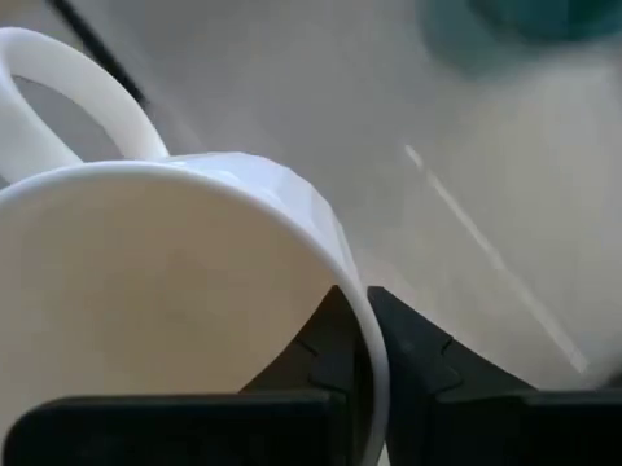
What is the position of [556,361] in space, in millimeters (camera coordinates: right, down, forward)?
(189, 99, 312)

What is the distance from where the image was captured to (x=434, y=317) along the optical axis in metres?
0.311

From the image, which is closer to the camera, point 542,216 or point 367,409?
point 367,409

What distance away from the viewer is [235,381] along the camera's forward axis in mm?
128

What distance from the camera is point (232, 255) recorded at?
11.8 centimetres

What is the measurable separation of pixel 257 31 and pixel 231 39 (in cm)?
1.8

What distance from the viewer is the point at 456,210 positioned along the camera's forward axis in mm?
298

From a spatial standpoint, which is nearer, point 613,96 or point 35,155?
point 35,155

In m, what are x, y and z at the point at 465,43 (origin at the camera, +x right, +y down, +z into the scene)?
(0.106, -0.130, 0.281)

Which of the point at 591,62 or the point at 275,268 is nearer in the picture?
the point at 275,268

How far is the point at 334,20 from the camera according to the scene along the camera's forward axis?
282 mm

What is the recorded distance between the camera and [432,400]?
2.24 inches

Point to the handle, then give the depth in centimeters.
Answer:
(8, 91), 9.2 centimeters

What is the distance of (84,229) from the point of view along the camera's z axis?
105 mm

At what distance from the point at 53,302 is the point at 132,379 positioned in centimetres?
3.1

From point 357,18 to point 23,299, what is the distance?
25.9cm

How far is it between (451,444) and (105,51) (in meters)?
0.324

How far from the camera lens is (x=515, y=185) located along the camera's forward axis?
29.4cm
